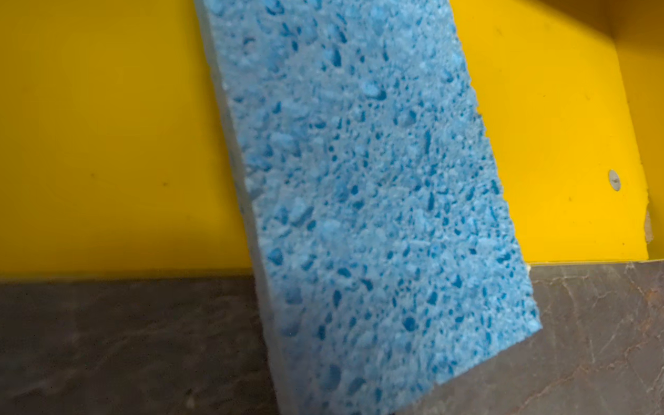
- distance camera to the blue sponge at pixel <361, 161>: 8.7 cm
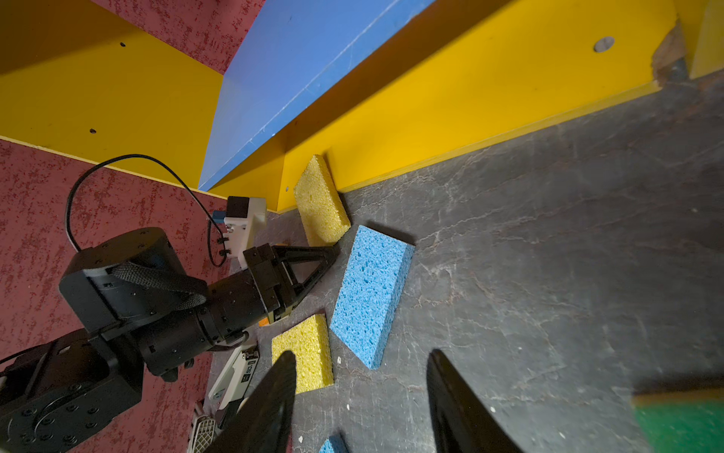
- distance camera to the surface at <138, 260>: 20.1 cm
